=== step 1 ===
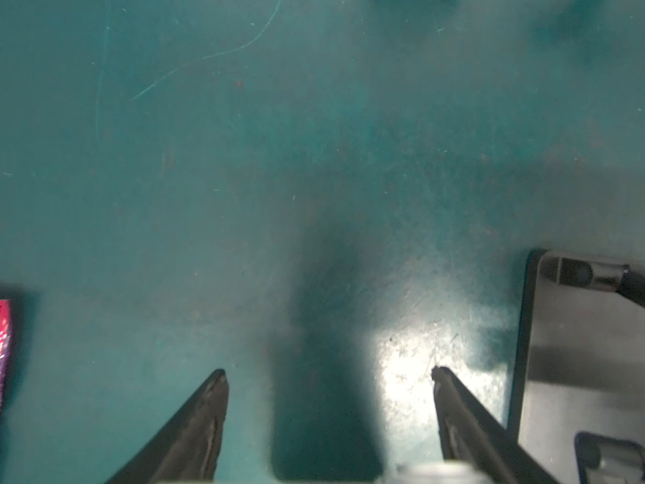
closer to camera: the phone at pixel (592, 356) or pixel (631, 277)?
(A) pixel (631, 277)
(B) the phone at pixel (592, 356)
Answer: A
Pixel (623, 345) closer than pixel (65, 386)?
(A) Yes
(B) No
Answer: A
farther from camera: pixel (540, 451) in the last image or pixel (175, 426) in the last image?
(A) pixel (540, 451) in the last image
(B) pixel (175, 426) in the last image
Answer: A
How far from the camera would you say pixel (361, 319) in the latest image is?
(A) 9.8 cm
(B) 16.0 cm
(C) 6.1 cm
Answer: B
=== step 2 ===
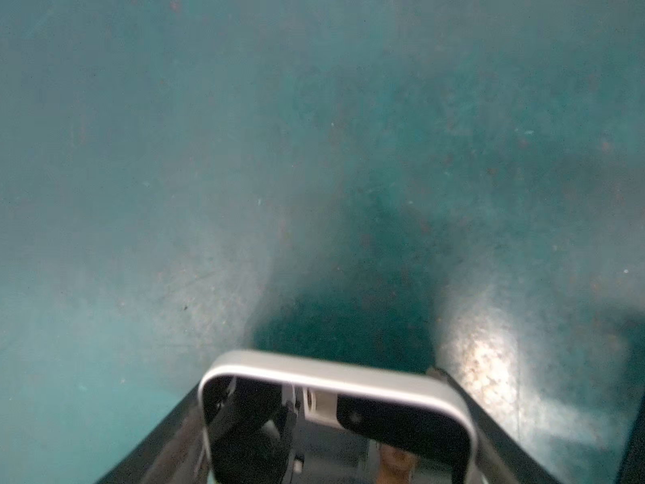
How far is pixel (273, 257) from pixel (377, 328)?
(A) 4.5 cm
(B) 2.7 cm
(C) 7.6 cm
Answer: A
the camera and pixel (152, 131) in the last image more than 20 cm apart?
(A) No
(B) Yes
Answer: A
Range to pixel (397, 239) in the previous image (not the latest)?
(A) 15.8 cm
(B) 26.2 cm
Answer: A
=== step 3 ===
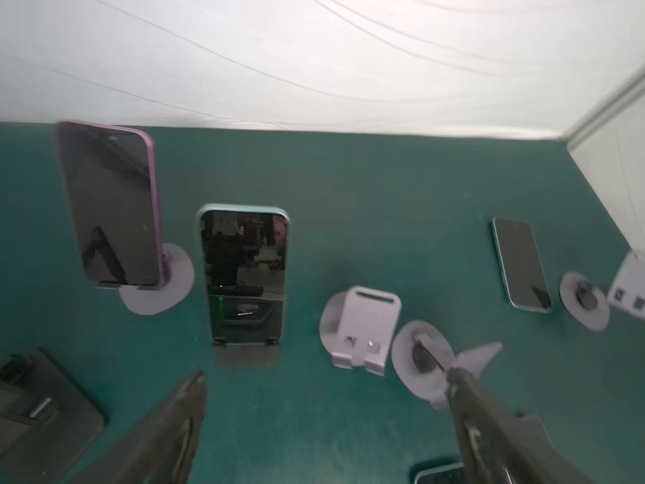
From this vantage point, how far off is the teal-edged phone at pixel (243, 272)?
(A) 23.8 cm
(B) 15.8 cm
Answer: A
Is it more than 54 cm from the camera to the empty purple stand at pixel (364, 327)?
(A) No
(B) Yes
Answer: A
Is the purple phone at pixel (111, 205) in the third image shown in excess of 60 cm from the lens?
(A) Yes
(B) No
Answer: B
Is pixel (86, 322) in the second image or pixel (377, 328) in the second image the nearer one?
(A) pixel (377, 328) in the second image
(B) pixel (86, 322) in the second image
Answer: A
